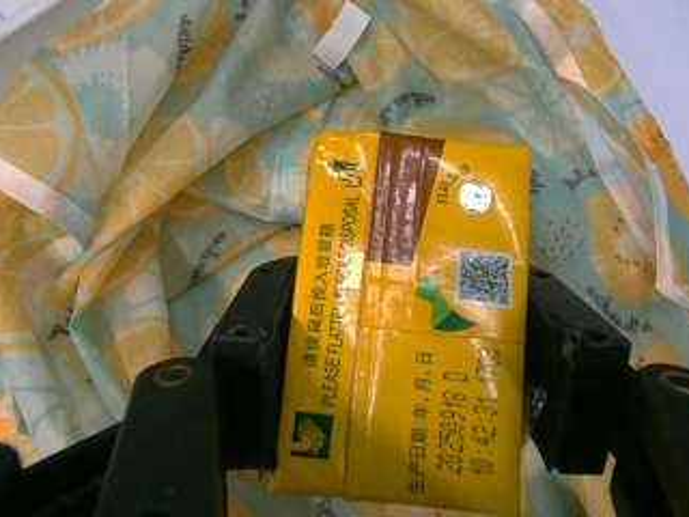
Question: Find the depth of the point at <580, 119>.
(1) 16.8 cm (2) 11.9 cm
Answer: (1)

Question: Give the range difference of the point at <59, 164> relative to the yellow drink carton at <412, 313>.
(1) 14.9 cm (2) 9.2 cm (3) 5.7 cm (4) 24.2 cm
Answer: (3)

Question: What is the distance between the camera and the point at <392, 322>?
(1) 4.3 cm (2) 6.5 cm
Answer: (2)

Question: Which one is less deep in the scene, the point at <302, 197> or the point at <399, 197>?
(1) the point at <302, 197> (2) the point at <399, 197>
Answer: (2)

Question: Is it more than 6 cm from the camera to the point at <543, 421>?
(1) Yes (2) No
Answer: (1)

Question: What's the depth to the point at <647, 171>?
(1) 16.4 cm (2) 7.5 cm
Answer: (1)

